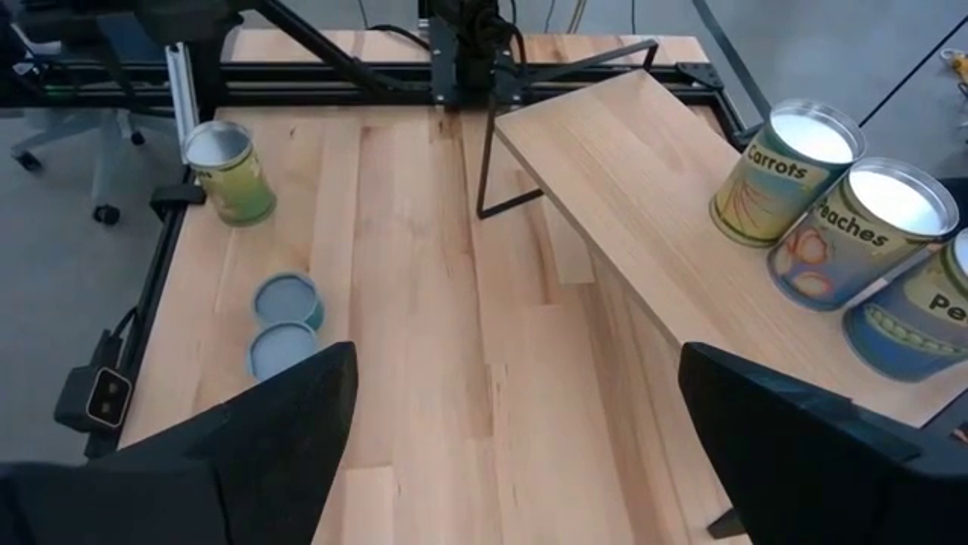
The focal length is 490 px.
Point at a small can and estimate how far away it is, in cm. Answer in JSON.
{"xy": [885, 211], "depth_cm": 31.5}
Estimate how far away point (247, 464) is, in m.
0.063
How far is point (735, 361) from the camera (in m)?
0.093
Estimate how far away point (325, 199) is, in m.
0.598
